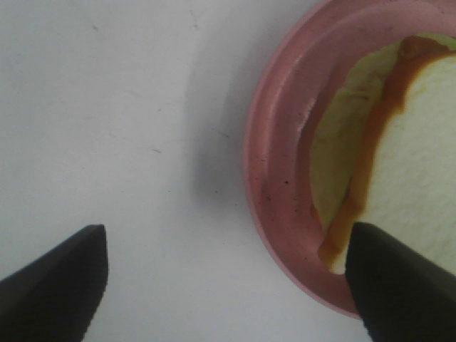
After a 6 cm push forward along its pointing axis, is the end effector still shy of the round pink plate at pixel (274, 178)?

yes

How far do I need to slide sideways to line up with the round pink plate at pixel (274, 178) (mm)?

Should be 33 mm right.

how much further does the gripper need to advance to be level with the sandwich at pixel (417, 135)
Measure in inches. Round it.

That'd be 3 in.

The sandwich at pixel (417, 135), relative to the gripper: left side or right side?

Hmm, right.

